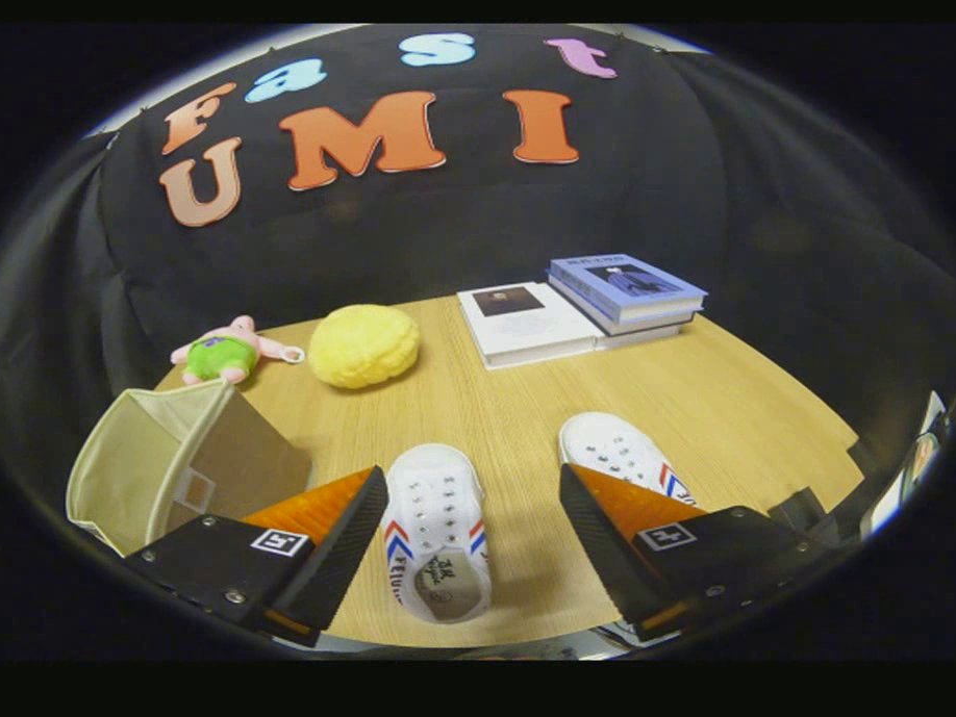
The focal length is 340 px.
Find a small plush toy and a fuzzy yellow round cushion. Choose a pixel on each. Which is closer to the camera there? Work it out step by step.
Small plush toy: pixel (224, 354), depth ≈ 45.6 cm
Fuzzy yellow round cushion: pixel (367, 335), depth ≈ 41.4 cm
Depths: 41.4 < 45.6
Answer: fuzzy yellow round cushion
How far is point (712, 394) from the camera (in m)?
0.344
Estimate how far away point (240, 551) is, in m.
0.060
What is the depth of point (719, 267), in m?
0.906
